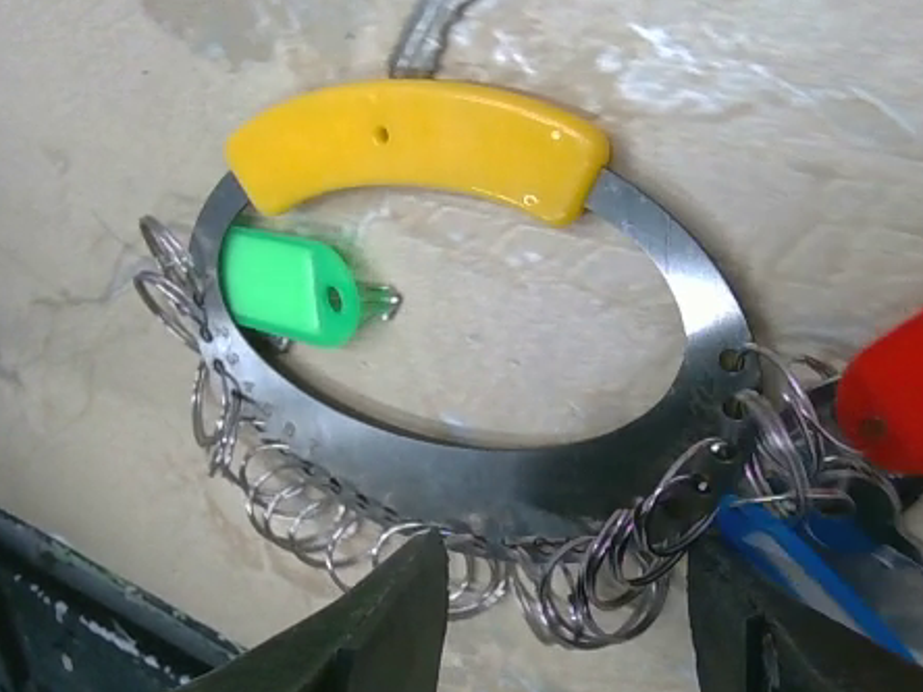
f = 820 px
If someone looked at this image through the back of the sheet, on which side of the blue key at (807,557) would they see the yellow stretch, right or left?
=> Right.
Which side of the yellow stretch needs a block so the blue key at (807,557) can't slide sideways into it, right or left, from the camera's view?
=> Right.
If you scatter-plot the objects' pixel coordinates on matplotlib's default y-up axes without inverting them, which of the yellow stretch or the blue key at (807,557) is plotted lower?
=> The yellow stretch.
